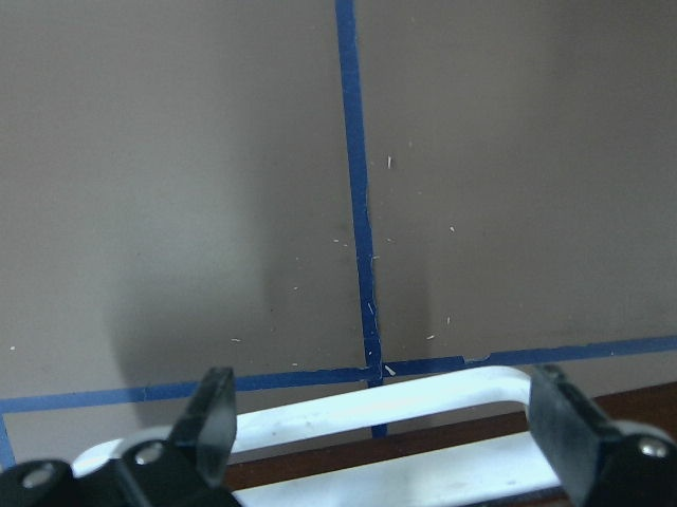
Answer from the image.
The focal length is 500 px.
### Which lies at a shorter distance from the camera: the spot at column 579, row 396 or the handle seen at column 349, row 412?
The spot at column 579, row 396.

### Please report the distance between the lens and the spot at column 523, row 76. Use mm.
263 millimetres.

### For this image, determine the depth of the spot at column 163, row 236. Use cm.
28.2 centimetres.

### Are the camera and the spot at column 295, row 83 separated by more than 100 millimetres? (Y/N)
Y.

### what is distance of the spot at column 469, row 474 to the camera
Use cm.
19.1 centimetres.

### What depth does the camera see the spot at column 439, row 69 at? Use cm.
26.2 centimetres.

